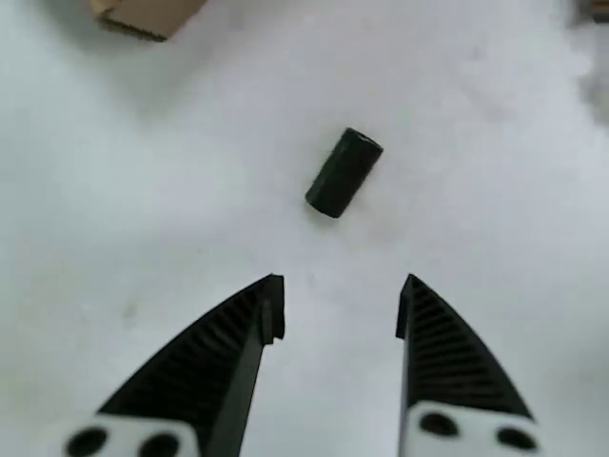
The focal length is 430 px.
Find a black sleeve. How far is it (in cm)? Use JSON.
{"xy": [344, 174], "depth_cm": 17.7}
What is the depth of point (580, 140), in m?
0.176
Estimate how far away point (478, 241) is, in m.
0.192
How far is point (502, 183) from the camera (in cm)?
18.4
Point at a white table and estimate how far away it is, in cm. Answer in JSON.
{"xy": [494, 144], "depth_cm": 18.0}
